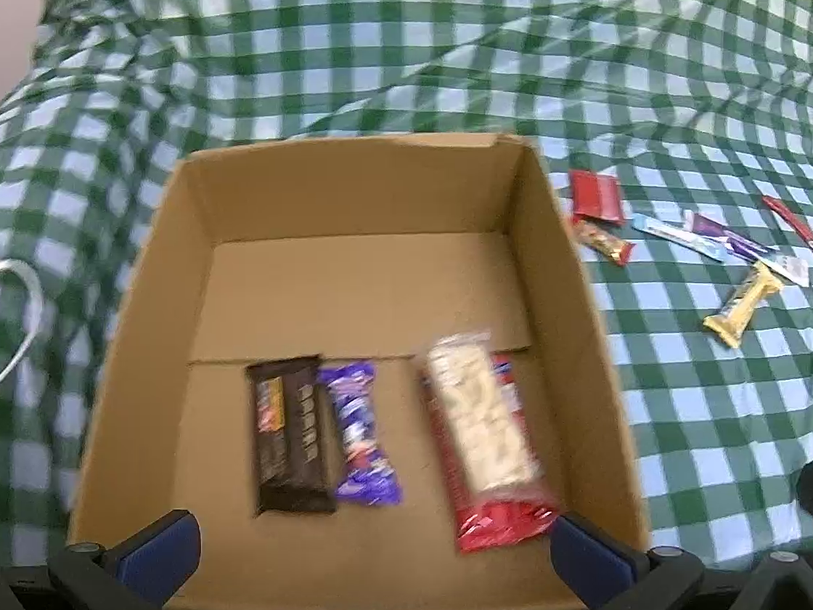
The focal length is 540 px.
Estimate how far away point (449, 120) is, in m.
0.541
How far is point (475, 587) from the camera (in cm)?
29.9
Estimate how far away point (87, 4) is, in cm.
46.3
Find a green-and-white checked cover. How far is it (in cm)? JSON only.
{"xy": [706, 51], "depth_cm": 49.9}
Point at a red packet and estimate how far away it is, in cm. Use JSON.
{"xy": [594, 192], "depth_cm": 49.6}
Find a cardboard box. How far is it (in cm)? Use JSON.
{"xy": [384, 245], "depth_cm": 44.7}
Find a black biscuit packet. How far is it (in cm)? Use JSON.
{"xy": [291, 468], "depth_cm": 32.9}
